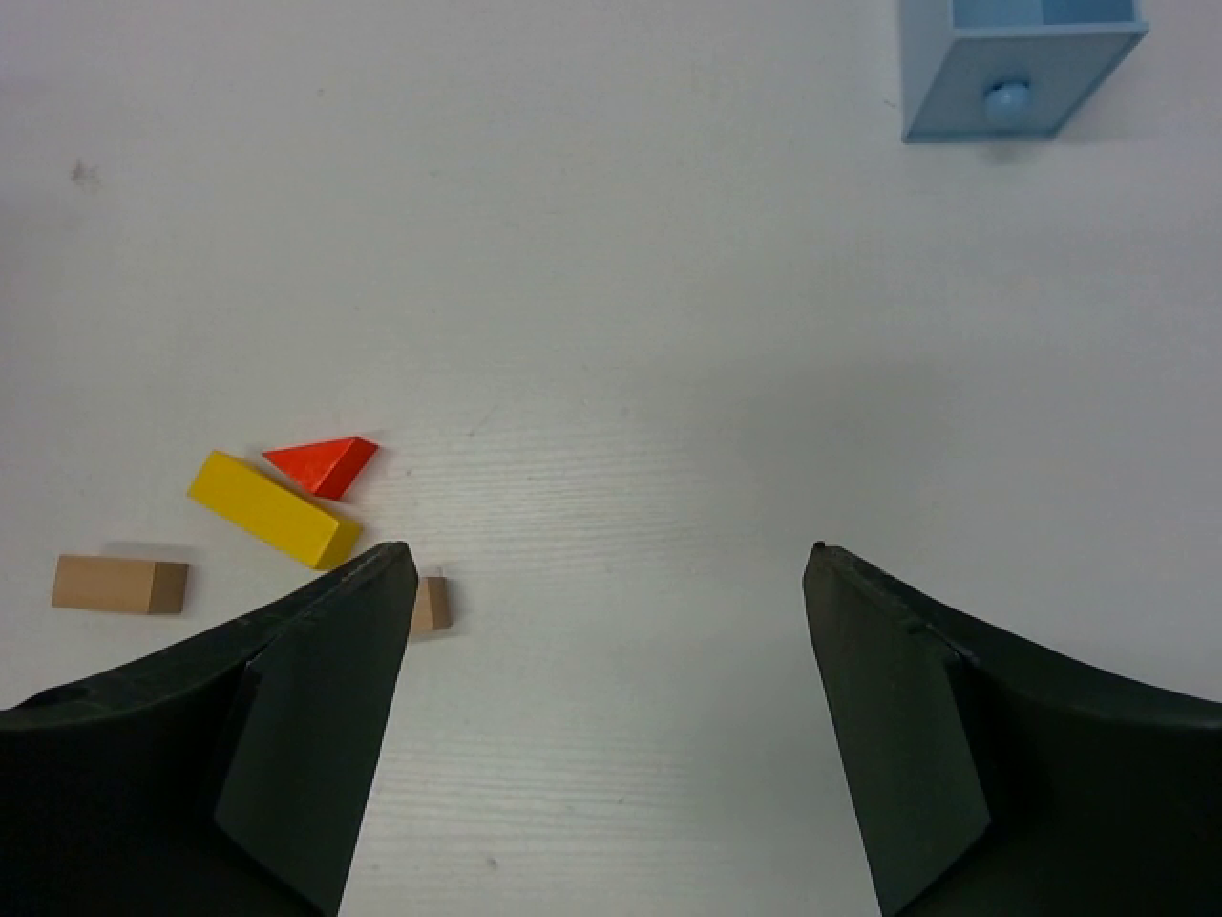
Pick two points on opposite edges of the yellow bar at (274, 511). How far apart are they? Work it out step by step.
True span ≈ 2.5 cm
Edge pixels: (260, 537), (287, 489)
Span in the image = √((287 - 260)² + (537 - 489)²) = 55 px
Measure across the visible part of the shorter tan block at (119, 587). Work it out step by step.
True span ≈ 2.4 cm
Edge pixels: (118, 609), (122, 558)
Span in the image = √((122 - 118)² + (609 - 558)²) = 51 px
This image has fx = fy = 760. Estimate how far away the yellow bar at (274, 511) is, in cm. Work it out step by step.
Distance = focal length · true span / span in the image = 760 · 2.5 / 55 = 34.5 cm
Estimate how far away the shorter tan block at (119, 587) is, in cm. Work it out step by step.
Distance = focal length · true span / span in the image = 760 · 2.4 / 51 = 35.8 cm
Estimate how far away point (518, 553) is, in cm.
35.3
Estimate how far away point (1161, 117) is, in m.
0.356
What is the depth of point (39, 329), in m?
0.398
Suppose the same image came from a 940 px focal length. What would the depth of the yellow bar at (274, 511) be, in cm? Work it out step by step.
Distance = focal length · true span / span in the image = 940 · 2.5 / 55 = 42.7 cm
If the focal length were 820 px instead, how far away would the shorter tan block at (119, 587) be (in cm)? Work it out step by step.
Distance = focal length · true span / span in the image = 820 · 2.4 / 51 = 38.6 cm
